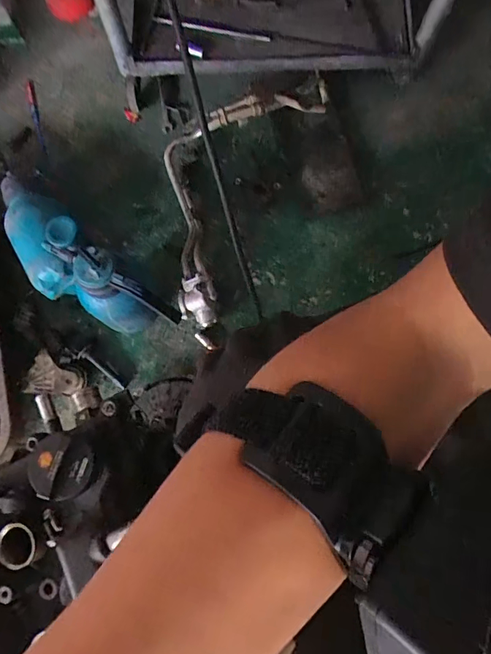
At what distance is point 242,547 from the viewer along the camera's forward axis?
131 millimetres

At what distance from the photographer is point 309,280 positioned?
1.101m

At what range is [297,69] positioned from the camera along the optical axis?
1.076 metres

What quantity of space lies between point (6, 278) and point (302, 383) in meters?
0.997

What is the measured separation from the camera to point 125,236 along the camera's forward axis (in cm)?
107.5

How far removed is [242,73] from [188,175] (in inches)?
10.08

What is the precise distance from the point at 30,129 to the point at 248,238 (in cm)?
60.7

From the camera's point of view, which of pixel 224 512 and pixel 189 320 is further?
pixel 189 320

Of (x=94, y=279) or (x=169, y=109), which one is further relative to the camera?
(x=169, y=109)

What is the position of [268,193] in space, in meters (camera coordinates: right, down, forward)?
(0.055, -0.320, 1.085)

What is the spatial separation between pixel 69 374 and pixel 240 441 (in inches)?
35.72

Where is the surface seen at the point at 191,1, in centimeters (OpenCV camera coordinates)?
(-12.2, -73.2, 102.1)

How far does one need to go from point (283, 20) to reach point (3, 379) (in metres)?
1.049

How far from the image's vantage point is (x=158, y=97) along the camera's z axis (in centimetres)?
107.6

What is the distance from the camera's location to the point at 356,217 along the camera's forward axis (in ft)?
3.652

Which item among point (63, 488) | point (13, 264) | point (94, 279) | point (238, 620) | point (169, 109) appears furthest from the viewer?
point (169, 109)

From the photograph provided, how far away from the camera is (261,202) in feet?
3.601

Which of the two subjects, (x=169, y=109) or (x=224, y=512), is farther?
(x=169, y=109)

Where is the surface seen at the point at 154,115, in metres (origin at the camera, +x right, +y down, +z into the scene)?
(-0.221, -0.514, 1.102)

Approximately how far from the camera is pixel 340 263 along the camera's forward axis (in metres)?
1.143

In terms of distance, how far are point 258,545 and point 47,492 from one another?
28.3 centimetres

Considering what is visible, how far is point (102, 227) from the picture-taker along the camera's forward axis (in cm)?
106.9

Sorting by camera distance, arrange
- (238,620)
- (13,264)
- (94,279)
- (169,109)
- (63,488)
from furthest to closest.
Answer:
(169,109)
(13,264)
(94,279)
(63,488)
(238,620)
